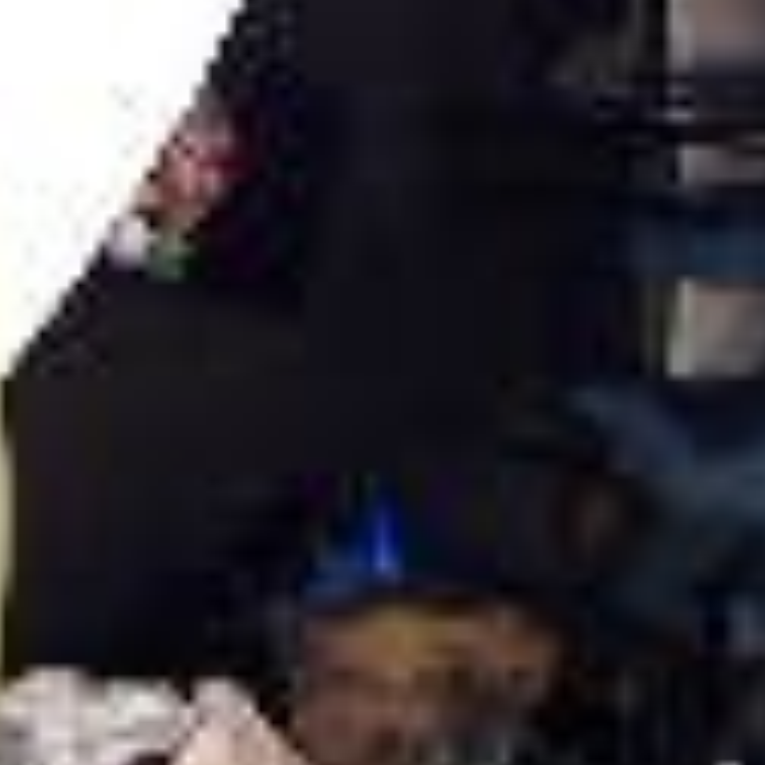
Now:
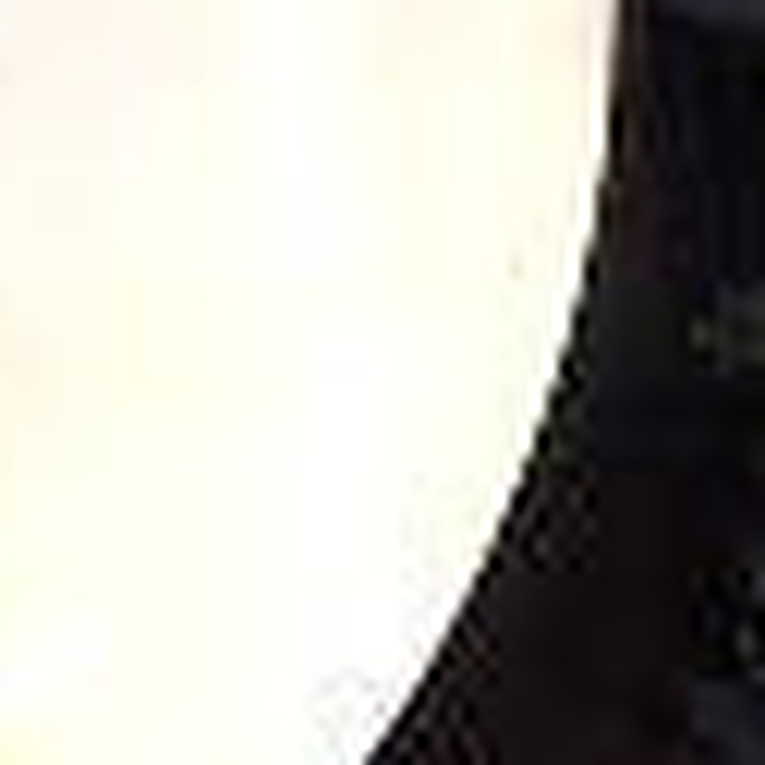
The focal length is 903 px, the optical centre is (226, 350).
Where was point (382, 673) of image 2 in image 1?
[150, 35]
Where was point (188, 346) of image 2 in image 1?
out of view
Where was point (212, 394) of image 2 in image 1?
out of view
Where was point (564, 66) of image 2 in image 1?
out of view
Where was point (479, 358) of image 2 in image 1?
out of view
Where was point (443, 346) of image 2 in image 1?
out of view
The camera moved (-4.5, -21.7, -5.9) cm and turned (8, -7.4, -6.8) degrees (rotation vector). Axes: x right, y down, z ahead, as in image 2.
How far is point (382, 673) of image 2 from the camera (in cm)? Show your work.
Match in image 1: (150, 35)
Lens distortion: too large to triangulate
Estimated depth: about 39.4 cm
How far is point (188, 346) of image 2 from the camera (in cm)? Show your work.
Match in image 1: out of view, so can't triangulate
Estimated depth: about 32.1 cm
